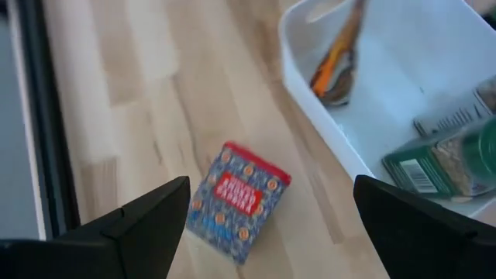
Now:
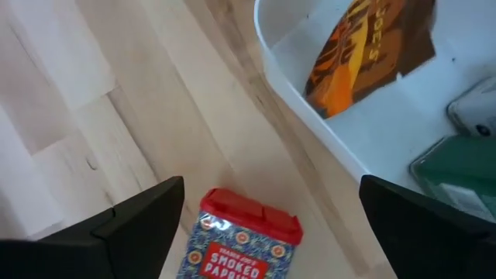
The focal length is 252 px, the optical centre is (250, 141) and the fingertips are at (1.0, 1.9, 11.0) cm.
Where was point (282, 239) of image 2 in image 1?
[276, 175]
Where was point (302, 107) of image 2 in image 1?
[306, 97]
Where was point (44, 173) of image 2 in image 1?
[115, 121]
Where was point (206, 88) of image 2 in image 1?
[241, 83]
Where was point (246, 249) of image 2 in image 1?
[249, 180]
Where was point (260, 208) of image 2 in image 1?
[264, 160]
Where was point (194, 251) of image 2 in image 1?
[213, 175]
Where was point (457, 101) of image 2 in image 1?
[421, 115]
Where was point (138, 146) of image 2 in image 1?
[185, 115]
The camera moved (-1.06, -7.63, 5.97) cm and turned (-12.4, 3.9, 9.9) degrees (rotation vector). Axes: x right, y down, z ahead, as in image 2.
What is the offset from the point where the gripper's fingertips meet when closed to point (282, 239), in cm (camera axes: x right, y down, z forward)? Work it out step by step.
Match in image 1: (276, 175)
Lens distortion: small
With the camera's turn undone = (276, 175) rotated by (12.4, -3.9, -9.9) degrees = (259, 117)
Disparity in y = 117 - 239 = -122 px
Pixels from centre = 117 - 141 = -24 px
Depth = (focal length * move down - pixels from centre * move ahead) / disparity = (252 * (-7.63) - (-24) * 5.97) / (-122) = (-1922.76 - (-143.28)) / (-122) = -1779.48 / (-122) = 14.6 cm
Right of the camera = (x - centre x) * depth / focal length = (282 - 250) * 14.6 / 252 = 1.9 cm
Down from the camera = (y - centre y) * depth / focal length = (239 - 141) * 14.6 / 252 = 5.7 cm
From the fingertips = (right, down, depth) - fingertips = (1.9, 5.7, 14.6) - (1.0, 1.9, 11.0) = (0.9, 3.8, 3.6) cm
Would closing now pinch that exact spot? no
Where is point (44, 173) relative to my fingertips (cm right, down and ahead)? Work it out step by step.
Match in image 1: (115, 121)
Lens distortion: small
With the camera's turn undone = (115, 121) rotated by (12.4, -3.9, -9.9) degrees = (81, 90)
Disparity in y = 90 - 173 = -83 px
Pixels from centre = 90 - 141 = -51 px
Depth = (focal length * move down - pixels from centre * move ahead) / disparity = (252 * (-7.63) - (-51) * 5.97) / (-83) = (-1922.76 - (-304.47)) / (-83) = -1618.29 / (-83) = 19.5 cm
Right of the camera ≈ -16.1 cm
Down from the camera ≈ 2.5 cm
From the fingertips = (right, down, depth) - fingertips = (-16.1, 2.5, 19.5) - (1.0, 1.9, 11.0) = (-17.1, 0.6, 8.5) cm
Would closing now pinch that exact spot? no
